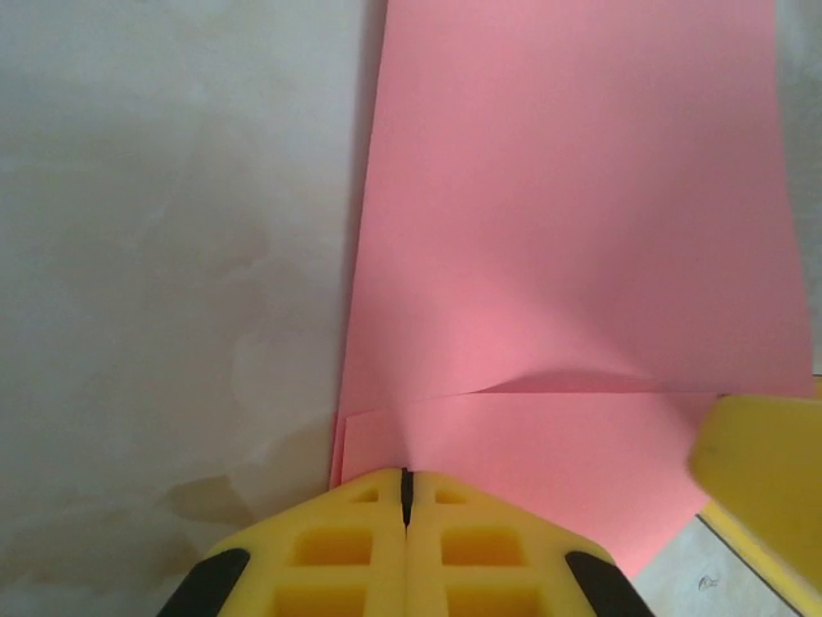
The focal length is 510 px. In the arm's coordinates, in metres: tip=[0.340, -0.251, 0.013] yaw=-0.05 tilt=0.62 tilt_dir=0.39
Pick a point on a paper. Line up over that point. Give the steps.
Paper: pixel (565, 257)
Spot straight below the gripper: (406, 496)
Gap right in the picture ~ 0.037 m
Gap up in the picture ~ 0.042 m
Picture right, in the arm's axes = (cos(yaw), sin(yaw)) = (cos(-0.05), sin(-0.05)) = (0.999, -0.050)
Picture up, in the arm's axes = (-sin(yaw), cos(yaw)) = (0.050, 0.999)
Move = gap right * picture right + gap up * picture up = 0.037 * (0.999, -0.050) + 0.042 * (0.050, 0.999) = (0.039, 0.040) m
New position = tip + move = (0.340, -0.251) + (0.039, 0.040) = (0.379, -0.211) m
Length of the move = sqrt(0.039**2 + 0.040**2) = 0.056 m
Lined up before the move (within 0.02 m)? 0.056 >= 0.02, so no
